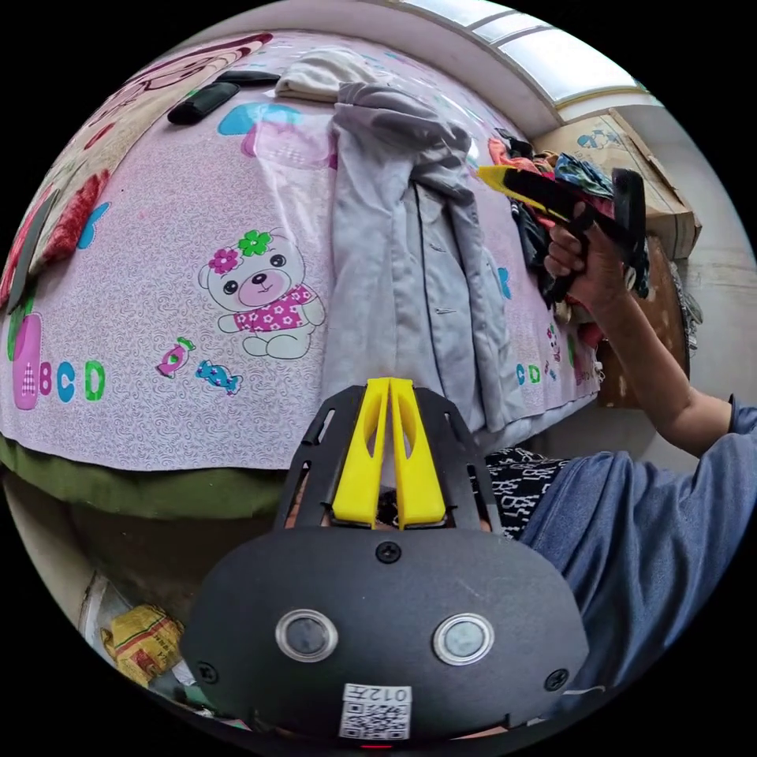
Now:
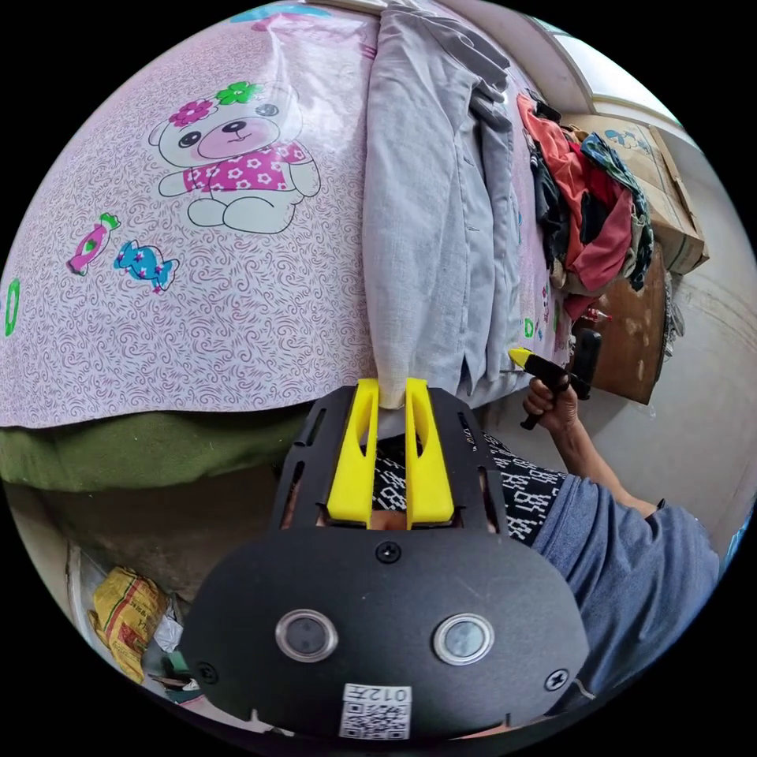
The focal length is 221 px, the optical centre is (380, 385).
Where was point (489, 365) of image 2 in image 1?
[488, 420]
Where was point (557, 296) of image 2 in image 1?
[569, 330]
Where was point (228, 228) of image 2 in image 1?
[270, 357]
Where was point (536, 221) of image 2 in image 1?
[527, 268]
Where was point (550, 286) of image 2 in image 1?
[557, 324]
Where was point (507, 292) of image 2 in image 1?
[493, 356]
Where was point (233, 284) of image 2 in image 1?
[278, 392]
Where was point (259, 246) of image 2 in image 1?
[291, 367]
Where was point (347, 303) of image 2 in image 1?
hidden
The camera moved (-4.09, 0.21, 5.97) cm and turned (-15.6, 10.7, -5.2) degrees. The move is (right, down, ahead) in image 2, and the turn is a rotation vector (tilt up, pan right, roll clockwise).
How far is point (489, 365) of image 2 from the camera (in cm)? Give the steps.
Match in image 1: (488, 420)
Lens distortion: too large to triangulate
Depth: about 24.3 cm
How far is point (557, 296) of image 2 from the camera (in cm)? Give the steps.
Match in image 1: (569, 330)
Lens distortion: too large to triangulate
Depth: about 53.8 cm
